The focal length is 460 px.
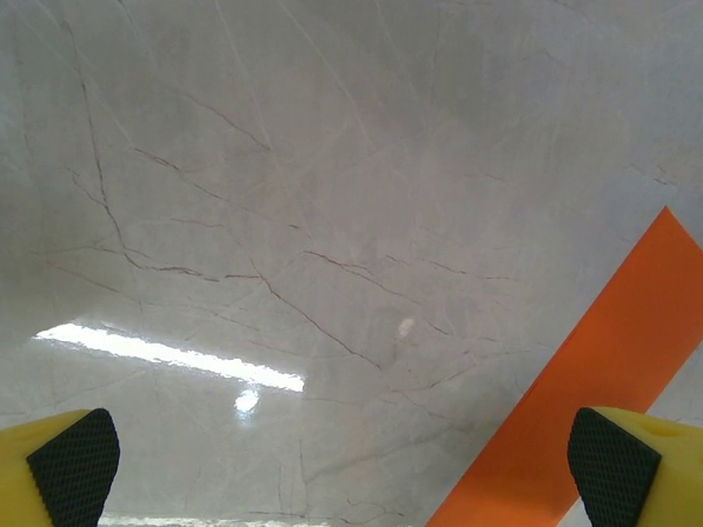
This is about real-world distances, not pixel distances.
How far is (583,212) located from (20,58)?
0.18m

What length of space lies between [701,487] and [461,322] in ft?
0.37

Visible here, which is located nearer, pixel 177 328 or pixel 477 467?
pixel 177 328

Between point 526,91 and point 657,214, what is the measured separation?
0.10 meters

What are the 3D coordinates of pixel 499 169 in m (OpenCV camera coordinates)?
(0.050, -0.032, 0.156)

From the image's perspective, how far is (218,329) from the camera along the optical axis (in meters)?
0.13

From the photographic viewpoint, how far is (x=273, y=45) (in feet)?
0.36

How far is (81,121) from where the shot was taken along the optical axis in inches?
3.92

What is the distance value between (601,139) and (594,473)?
0.13 meters

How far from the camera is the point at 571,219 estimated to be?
18.1 centimetres

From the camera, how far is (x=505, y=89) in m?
0.15

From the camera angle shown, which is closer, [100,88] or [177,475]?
[100,88]

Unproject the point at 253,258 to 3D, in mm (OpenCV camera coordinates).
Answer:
(-28, -2, 129)

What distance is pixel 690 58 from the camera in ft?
0.58

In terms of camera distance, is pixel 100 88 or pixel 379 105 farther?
pixel 379 105

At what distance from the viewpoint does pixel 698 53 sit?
0.583 feet

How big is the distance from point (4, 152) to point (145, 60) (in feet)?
0.12

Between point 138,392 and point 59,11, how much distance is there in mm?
96

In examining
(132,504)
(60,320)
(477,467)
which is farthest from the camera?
(477,467)

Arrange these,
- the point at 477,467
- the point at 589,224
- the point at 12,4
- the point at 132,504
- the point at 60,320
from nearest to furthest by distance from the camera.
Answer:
the point at 12,4, the point at 60,320, the point at 132,504, the point at 589,224, the point at 477,467

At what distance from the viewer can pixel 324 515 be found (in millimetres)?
182

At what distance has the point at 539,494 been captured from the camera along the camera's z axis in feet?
0.83

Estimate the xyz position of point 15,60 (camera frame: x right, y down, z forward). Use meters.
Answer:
(-0.069, -0.042, 0.091)
